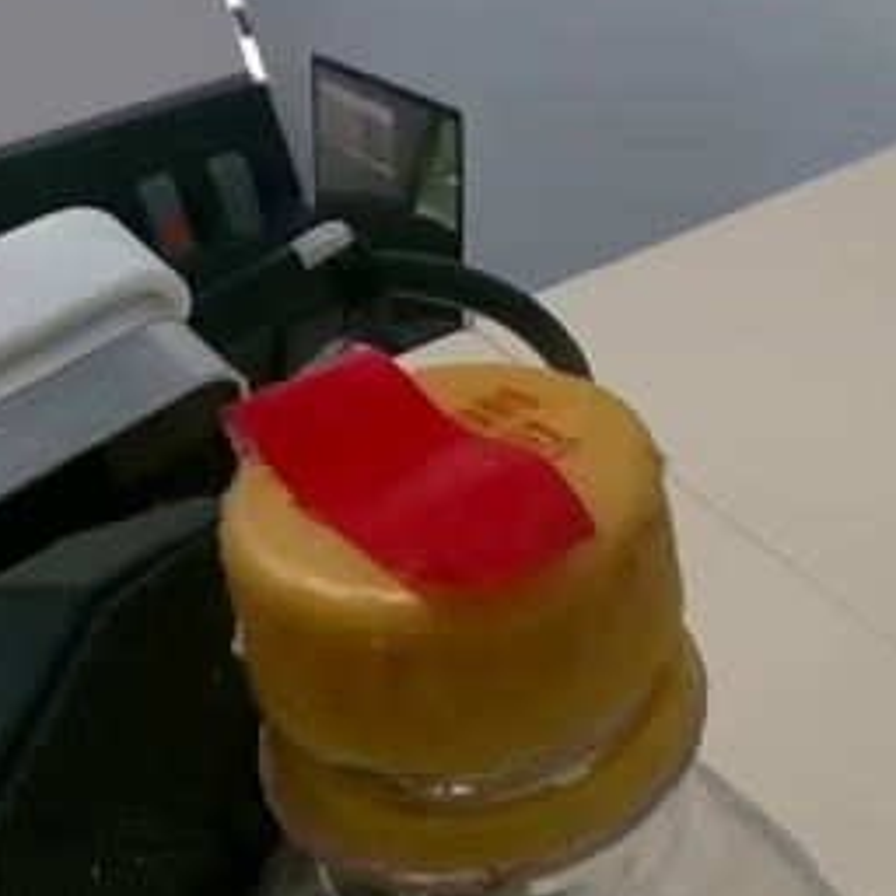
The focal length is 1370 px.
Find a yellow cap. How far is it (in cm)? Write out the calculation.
Pixel: (561, 670)
Edges: (247, 655), (678, 577)
Span in pixels = √((678 - 247)² + (655 - 577)²) = 438 px
Physical span ≈ 2.6 cm
Depth = focal length · physical span / span in pixels = 1370 · 2.6 / 438 = 8.1 cm
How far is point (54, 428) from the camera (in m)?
0.12
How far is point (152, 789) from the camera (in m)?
0.08
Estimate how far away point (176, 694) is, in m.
0.08
